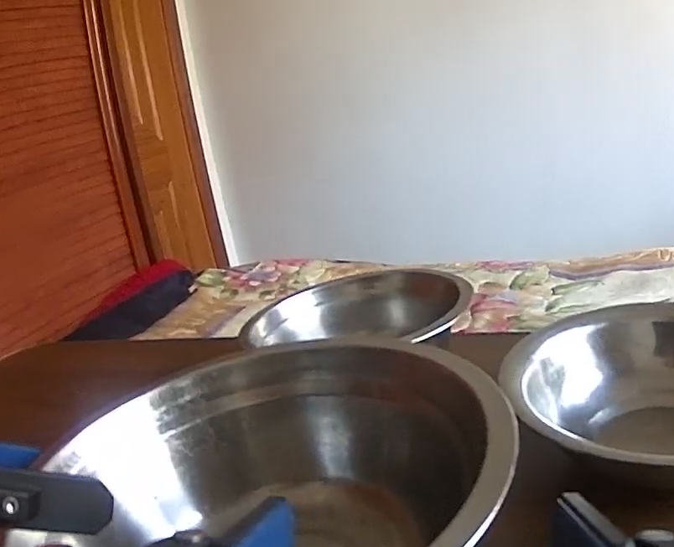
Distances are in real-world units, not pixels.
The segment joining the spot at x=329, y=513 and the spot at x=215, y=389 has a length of 6 cm.
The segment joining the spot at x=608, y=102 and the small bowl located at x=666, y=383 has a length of 176 cm.
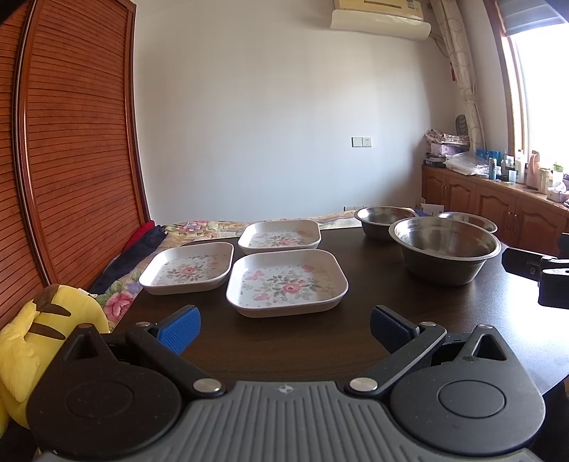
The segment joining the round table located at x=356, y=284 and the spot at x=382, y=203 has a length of 208 cm.
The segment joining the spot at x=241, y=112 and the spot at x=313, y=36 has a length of 93 cm.
